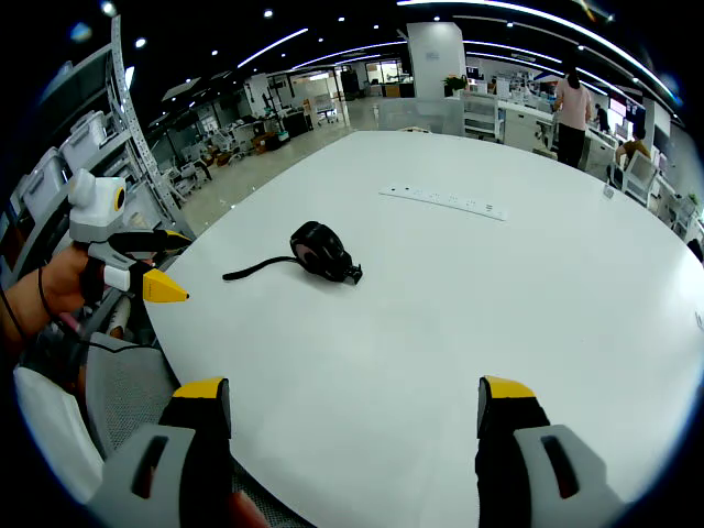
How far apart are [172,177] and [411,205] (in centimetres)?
481.8

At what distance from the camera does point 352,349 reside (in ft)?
0.94

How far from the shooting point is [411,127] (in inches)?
38.47

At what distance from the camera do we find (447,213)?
44.3 centimetres

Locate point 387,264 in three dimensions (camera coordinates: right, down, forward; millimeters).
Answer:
(50, -12, 374)

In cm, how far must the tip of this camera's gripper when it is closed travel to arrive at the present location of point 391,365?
14.9

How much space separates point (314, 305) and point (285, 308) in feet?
0.16

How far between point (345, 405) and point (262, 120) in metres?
5.26

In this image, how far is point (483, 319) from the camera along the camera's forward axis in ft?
0.91

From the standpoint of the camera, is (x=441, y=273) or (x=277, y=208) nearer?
(x=441, y=273)

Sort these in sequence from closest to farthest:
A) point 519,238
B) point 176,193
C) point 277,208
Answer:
1. point 519,238
2. point 277,208
3. point 176,193

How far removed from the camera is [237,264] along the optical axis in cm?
44.9

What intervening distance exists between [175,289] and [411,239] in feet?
1.20

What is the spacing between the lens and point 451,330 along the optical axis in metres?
0.28

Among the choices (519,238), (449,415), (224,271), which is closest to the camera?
(449,415)

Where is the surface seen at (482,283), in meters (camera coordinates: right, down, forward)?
(0.189, 0.017, 0.315)

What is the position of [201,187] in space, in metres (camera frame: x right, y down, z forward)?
(-2.908, -1.588, 3.468)

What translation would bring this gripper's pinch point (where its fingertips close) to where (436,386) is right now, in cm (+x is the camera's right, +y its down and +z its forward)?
(8.7, 6.9, 10.7)

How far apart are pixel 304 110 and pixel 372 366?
5.72m

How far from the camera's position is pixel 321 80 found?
170.41 inches

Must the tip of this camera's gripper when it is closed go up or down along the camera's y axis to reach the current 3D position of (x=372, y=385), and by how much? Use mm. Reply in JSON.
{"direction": "down", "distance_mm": 70}

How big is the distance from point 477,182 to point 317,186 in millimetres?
444

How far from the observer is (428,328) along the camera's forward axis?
0.29 metres

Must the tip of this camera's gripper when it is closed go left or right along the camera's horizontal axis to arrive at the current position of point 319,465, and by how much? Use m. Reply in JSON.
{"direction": "left", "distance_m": 0.045}

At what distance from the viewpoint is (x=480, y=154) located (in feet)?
2.15

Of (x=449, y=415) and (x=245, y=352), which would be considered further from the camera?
(x=245, y=352)
